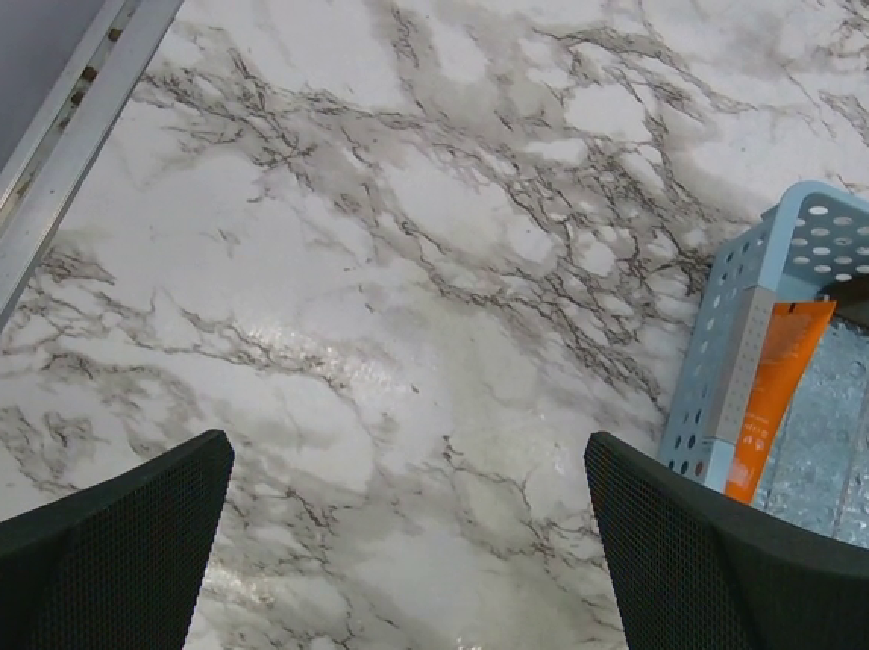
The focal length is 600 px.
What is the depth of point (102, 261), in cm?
32.9
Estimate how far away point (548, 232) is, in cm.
36.6
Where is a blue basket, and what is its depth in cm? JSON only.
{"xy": [825, 235], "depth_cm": 33.1}
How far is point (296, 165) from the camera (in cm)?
35.0
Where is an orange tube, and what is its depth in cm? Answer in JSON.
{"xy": [798, 325], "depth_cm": 33.1}
